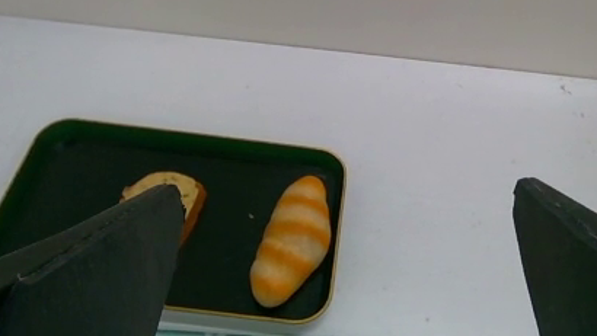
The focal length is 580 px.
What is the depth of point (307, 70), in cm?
68.3
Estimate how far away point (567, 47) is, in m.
0.679
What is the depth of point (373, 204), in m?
0.581
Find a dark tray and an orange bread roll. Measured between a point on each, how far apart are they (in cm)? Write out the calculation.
Dark tray: pixel (77, 166), depth ~ 57.6 cm
Orange bread roll: pixel (297, 234), depth ~ 51.1 cm
Gap in the image plane ~ 23.6 cm
Depth gap = 57.6 - 51.1 = 6.5 cm
Straight-line distance = sqrt(gap in the image plane**2 + depth gap**2) = sqrt(23.6**2 + 6.5**2) = 24.5 cm
